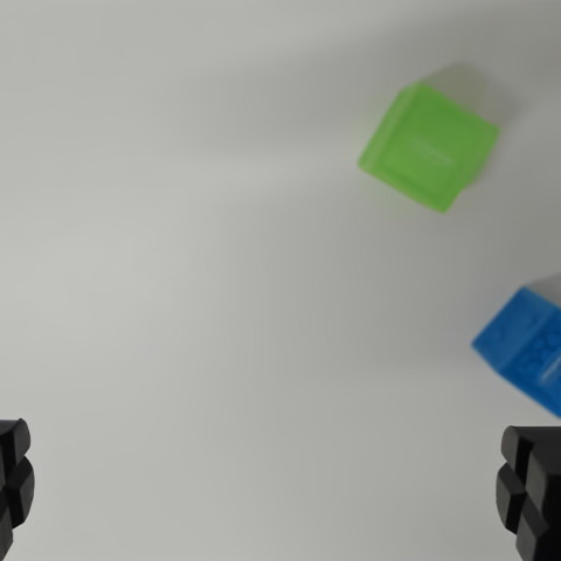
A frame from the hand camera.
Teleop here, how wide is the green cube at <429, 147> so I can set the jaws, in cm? roughly 6.8 cm
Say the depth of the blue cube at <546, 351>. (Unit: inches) roughly 14.4 in
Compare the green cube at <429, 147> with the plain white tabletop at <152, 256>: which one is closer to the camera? the green cube
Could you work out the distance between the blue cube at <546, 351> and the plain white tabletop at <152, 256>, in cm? roughly 26.2 cm
